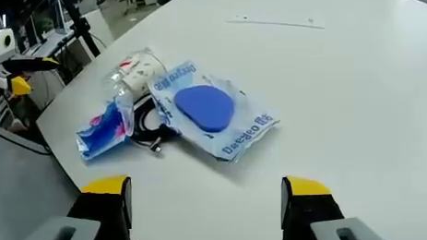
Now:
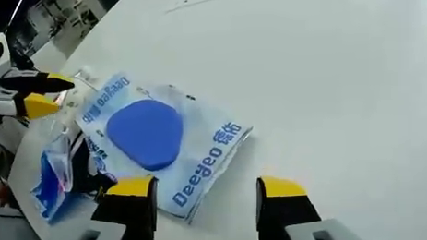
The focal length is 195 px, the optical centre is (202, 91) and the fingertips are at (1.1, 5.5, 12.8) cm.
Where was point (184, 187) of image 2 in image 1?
[231, 144]
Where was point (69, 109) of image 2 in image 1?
[138, 76]
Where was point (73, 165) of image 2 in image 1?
[134, 118]
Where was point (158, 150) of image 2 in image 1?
[214, 119]
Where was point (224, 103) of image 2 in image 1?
[263, 102]
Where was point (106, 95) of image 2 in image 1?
[177, 74]
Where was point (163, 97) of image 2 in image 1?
[222, 87]
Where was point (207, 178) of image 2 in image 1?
[248, 140]
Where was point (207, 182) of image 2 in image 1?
[248, 142]
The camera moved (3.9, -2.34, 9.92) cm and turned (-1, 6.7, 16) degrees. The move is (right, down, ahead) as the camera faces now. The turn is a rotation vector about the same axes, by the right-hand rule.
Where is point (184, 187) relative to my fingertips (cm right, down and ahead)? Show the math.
Match in image 1: (231, 144)
Lens distortion: too large to triangulate
Depth ~ 14.1 cm
Right of the camera ~ -1.4 cm
Down from the camera ~ 7.7 cm
From the fingertips = (right, down, depth) - fingertips = (-1.4, 7.7, 14.1) - (1.1, 5.5, 12.8) = (-2.5, 2.2, 1.3) cm
Between the fingers? no
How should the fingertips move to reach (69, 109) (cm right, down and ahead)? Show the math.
Match in image 1: (138, 76)
Lens distortion: too large to triangulate
Depth ~ 26.0 cm
Right of the camera ~ -21.4 cm
Down from the camera ~ 2.9 cm
From the fingertips = (right, down, depth) - fingertips = (-21.4, 2.9, 26.0) - (1.1, 5.5, 12.8) = (-22.5, -2.6, 13.2) cm
Between the fingers? no
